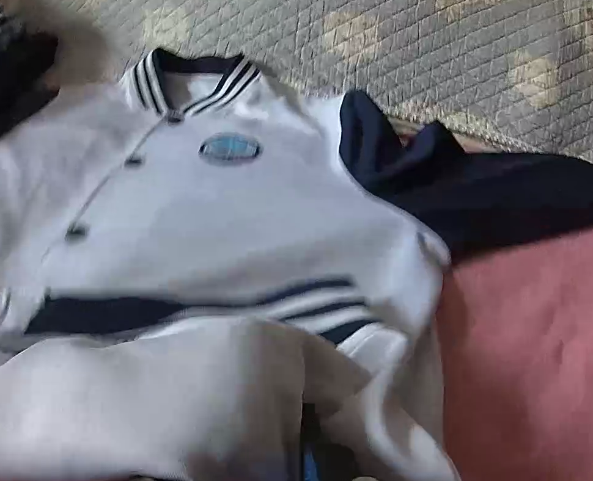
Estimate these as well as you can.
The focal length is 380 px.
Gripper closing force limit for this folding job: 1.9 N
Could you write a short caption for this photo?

A varsity-style jacket laid out on a bed.

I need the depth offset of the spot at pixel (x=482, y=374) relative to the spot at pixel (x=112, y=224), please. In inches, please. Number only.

-2.1

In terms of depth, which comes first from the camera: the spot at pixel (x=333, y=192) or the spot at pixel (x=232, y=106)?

spot at pixel (x=333, y=192)

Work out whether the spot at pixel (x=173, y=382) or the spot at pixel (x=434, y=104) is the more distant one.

spot at pixel (x=434, y=104)

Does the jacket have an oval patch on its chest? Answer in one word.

Yes

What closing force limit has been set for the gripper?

The gripper's closing force limit is set to 1.9 N.

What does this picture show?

A white jacket with a dark sleeve and striped trim lies spread out, with a quilted grey cover behind it and pink fabric to the right.

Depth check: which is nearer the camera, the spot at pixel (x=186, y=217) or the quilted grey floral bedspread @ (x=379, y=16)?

spot at pixel (x=186, y=217)

